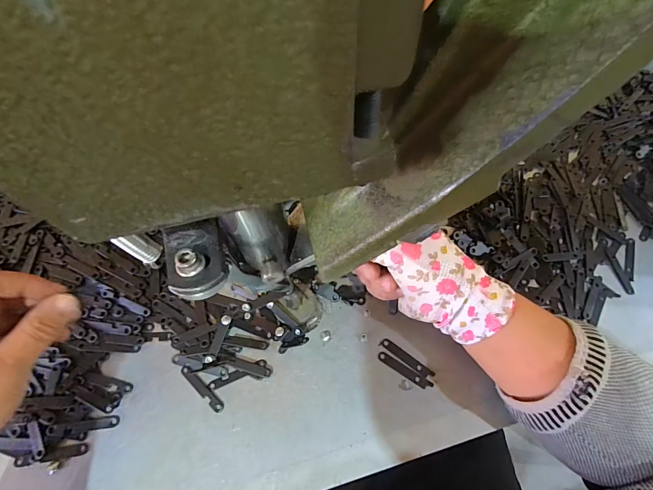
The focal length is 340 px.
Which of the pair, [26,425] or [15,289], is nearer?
[15,289]

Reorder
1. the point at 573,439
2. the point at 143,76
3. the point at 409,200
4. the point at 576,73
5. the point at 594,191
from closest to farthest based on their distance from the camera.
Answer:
the point at 143,76
the point at 576,73
the point at 409,200
the point at 573,439
the point at 594,191

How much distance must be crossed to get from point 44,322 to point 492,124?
28.2 centimetres

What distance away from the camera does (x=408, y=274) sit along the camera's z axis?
240mm

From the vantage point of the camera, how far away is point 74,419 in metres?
0.30

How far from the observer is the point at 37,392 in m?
0.31

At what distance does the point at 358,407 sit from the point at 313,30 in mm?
294

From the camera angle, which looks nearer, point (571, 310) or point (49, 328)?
point (49, 328)

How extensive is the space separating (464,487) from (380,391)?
199 millimetres

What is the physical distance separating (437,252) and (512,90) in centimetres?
15.4

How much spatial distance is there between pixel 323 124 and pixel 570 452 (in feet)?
0.96

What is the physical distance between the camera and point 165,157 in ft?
0.27

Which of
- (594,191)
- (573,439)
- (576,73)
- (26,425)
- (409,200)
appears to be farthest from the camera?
(594,191)

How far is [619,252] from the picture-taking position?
1.127ft

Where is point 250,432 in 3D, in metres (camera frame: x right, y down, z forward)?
(-0.063, 0.159, 0.290)

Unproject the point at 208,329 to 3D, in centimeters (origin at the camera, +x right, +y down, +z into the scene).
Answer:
(-10.6, 7.8, 32.2)

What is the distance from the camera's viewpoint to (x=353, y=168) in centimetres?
10.1

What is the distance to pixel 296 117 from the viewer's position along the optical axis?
80 mm

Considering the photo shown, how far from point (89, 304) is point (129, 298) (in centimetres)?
3.4

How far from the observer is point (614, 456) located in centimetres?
21.4

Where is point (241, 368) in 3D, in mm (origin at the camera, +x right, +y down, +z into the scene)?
(-74, 111, 310)

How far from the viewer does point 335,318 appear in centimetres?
32.8

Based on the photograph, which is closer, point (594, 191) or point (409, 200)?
point (409, 200)
